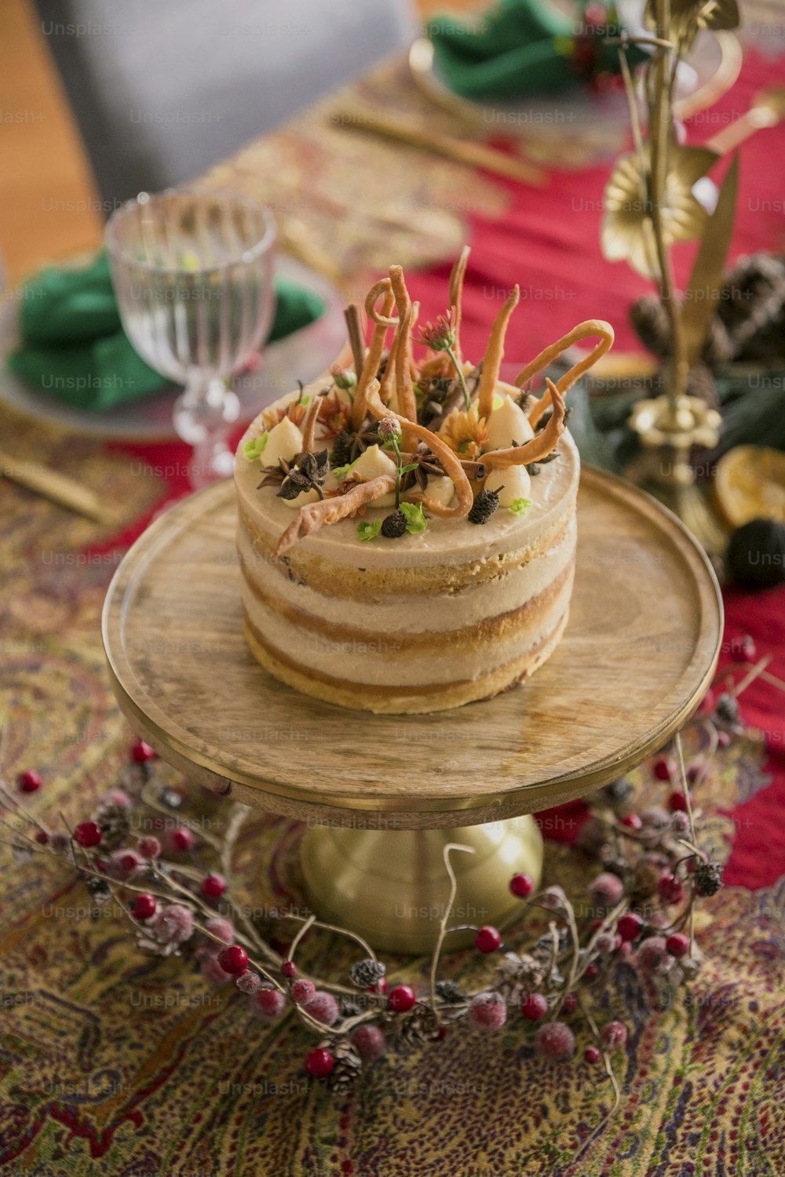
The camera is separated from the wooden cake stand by 80.7 centimeters.
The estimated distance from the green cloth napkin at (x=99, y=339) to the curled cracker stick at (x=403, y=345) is 37.7 centimeters.
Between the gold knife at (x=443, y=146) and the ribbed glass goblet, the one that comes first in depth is the ribbed glass goblet.
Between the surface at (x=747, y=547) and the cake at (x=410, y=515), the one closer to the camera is the cake at (x=410, y=515).
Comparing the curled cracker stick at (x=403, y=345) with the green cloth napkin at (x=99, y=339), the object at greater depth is the green cloth napkin.
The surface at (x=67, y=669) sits 102.3 centimeters from the camera.
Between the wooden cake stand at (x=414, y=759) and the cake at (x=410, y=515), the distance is 10.6 centimeters.
